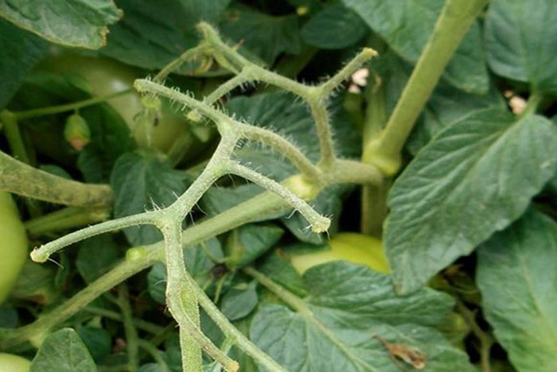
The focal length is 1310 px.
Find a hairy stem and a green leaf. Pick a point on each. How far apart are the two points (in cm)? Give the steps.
Hairy stem: pixel (90, 232), depth ≈ 38.5 cm
Green leaf: pixel (144, 189), depth ≈ 50.1 cm
Difference across the image ≈ 1.3 cm
Depth difference = 50.1 − 38.5 = 11.6 cm
Straight-line distance = √(difference across the image² + depth difference²) = √(1.3² + 11.6²) = 11.7 cm
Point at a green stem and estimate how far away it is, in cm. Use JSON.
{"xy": [379, 189], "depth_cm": 54.8}
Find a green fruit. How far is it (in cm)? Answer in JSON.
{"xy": [114, 84], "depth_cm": 52.7}
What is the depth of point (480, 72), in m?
0.52
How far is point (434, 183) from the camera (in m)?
0.51
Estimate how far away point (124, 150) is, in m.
0.52
